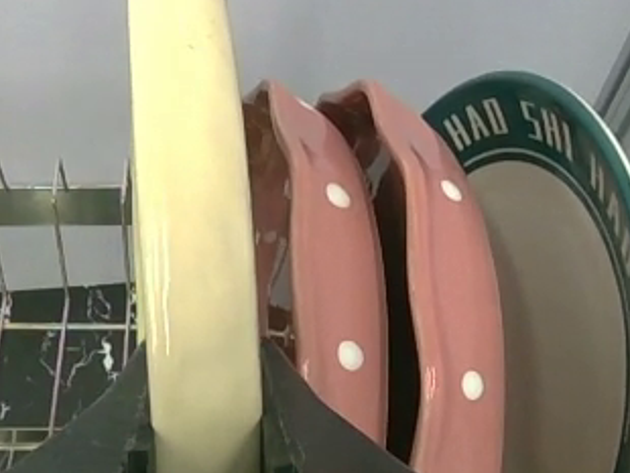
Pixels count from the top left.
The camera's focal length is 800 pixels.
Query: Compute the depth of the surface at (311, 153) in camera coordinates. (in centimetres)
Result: 20.0 centimetres from the camera.
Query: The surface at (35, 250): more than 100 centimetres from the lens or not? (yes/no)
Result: no
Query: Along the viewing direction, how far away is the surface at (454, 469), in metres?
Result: Its depth is about 0.176 metres.
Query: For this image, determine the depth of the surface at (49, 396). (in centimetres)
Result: It's 68.6 centimetres away.
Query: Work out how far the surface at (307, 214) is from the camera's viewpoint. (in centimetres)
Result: Depth: 18.8 centimetres.
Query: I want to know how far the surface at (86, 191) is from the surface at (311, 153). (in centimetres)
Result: roughly 18.5 centimetres
